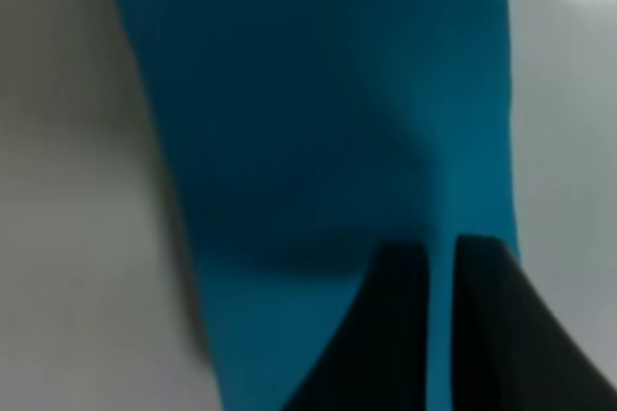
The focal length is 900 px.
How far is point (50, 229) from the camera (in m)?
0.132
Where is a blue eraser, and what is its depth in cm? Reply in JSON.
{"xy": [307, 11], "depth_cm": 12.1}
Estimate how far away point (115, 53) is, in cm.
12.5
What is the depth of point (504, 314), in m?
0.096
